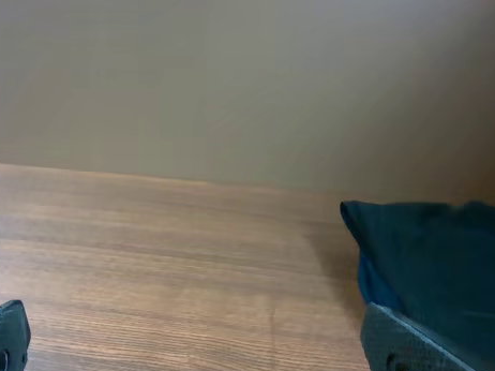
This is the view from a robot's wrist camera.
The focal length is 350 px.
The off-center distance of the dark fabric @ 458,257 from the gripper centerline is 10.4 inches to the right.
The distance between the camera and the dark fabric @ 458,257 comes out to 14.2 inches.
